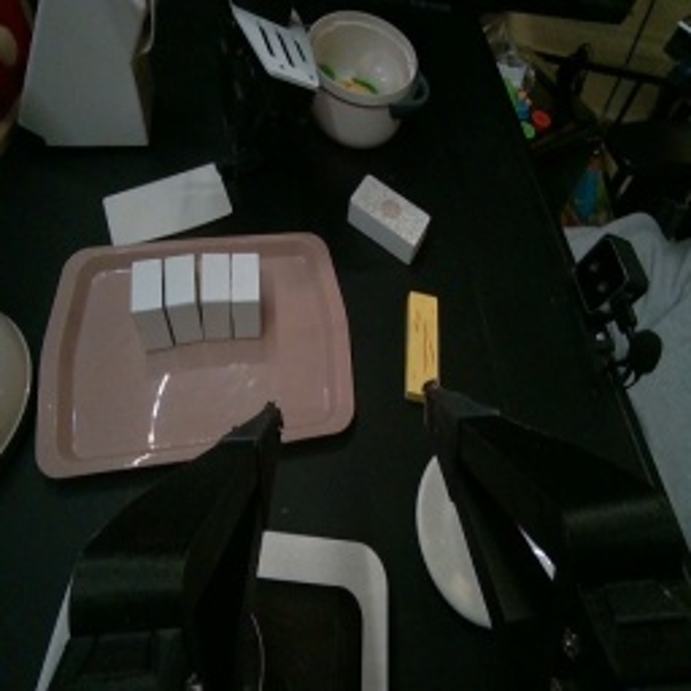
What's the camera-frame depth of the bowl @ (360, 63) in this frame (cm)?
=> ~49.2cm.
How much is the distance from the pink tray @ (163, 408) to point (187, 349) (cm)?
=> ~4.1cm.
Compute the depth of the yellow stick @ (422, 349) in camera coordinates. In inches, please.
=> ~14.1in.
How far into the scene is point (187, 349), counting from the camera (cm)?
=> ~33.6cm.
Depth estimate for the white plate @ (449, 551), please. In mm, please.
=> ~293mm.
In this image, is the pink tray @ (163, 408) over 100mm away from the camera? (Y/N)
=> Y.
